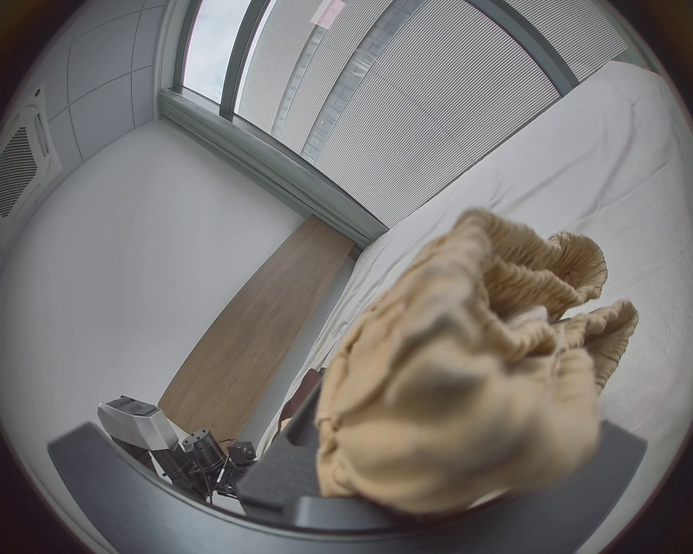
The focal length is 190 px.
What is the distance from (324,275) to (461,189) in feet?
2.868

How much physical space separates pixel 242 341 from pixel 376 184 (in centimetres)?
117.5

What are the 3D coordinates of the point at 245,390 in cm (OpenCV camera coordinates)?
(-46.9, 53.0, 73.1)

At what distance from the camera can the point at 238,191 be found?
117.7cm

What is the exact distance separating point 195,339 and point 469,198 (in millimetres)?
1322

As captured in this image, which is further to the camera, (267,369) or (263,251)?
(263,251)

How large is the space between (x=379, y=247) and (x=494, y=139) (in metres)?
0.859

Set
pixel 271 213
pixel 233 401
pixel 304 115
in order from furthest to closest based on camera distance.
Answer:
1. pixel 271 213
2. pixel 304 115
3. pixel 233 401

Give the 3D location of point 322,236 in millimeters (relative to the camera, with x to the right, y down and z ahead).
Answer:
(-162, -287, 1288)

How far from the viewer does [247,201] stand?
1189 millimetres

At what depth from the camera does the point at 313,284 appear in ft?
3.647

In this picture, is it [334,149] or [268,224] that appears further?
[268,224]

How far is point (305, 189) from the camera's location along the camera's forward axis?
1.146 meters

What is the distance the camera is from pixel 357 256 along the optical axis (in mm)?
1392

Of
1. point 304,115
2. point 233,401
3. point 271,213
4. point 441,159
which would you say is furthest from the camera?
point 271,213

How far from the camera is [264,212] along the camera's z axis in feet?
4.020

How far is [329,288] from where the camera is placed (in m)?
1.186

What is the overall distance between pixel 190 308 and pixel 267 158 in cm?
102.5

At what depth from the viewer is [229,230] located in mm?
1052

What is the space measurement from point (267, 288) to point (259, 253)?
10.10 inches

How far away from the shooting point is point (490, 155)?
0.579m

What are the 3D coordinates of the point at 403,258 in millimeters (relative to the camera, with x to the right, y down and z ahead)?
(228, -75, 720)

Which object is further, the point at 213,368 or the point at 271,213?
the point at 271,213
